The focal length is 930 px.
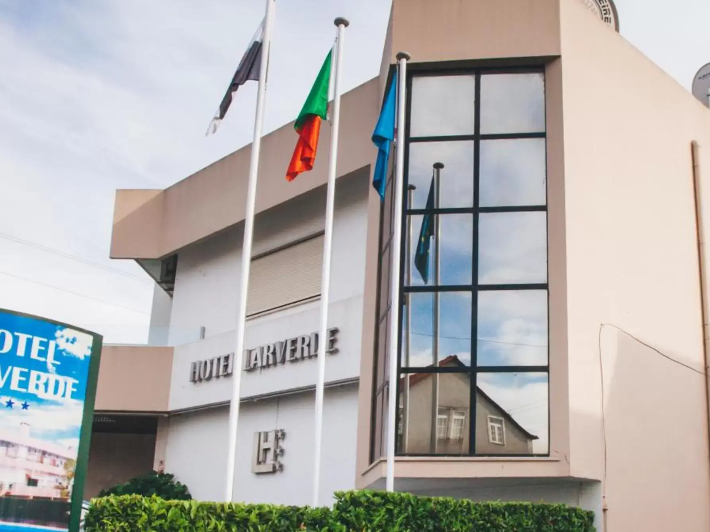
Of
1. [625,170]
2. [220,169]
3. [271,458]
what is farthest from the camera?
[220,169]

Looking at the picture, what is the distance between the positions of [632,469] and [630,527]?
778 millimetres

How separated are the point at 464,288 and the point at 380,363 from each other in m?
1.91

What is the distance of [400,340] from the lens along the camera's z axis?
1237 centimetres

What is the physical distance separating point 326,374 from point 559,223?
530 cm

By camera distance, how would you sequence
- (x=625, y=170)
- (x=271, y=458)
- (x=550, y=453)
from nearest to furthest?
(x=550, y=453) < (x=625, y=170) < (x=271, y=458)

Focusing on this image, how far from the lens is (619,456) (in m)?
11.8

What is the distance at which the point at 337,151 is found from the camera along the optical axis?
48.5 ft

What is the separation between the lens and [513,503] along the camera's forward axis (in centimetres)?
1067

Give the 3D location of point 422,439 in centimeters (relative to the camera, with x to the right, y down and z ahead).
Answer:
(86, 222, 1179)

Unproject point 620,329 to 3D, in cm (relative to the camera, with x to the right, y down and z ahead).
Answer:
(363, 86, 1250)

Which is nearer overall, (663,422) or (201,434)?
(663,422)

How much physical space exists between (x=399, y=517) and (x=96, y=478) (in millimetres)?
14535

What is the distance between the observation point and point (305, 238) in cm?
1743

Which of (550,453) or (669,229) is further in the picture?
(669,229)

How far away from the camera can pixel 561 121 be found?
1256cm

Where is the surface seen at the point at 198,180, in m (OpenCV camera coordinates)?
(-3.33, -1.83, 20.34)

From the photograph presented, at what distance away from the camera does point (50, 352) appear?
7.45 metres

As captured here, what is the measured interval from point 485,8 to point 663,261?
4.55 meters

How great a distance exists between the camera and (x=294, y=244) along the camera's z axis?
17.7 meters

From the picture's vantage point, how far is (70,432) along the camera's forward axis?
24.5 ft

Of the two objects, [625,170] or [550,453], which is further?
[625,170]

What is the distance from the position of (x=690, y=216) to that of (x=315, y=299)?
6.59 m
